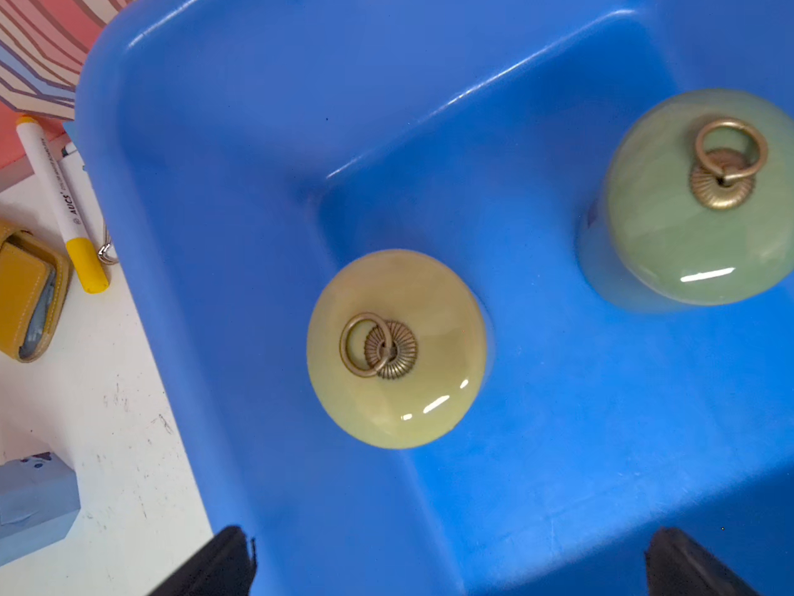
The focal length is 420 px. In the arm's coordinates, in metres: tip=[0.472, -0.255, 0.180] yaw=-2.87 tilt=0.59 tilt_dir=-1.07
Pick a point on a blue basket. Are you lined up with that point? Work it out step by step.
Blue basket: at (334, 102)
Where the gripper would land: (488, 431)
Error right in the image ≈ -0.077 m
Error up in the image ≈ 0.171 m
Image right, in the arm's axes = (cos(yaw), sin(yaw)) = (cos(-2.87), sin(-2.87)) = (-0.963, -0.268)
Image up, in the arm's axes = (-sin(yaw), cos(yaw)) = (0.268, -0.963)
Move = error right × image right + error up × image up = -0.077 × (-0.963, -0.268) + 0.171 × (0.268, -0.963) = (0.120, -0.144) m
New position = tip + move = (0.472, -0.255) + (0.120, -0.144) = (0.592, -0.399) m
Distance to move = √(0.120² + (-0.144)²) = 0.187 m
Lined up (within 0.02 m)? 0.187 ≥ 0.02, so no
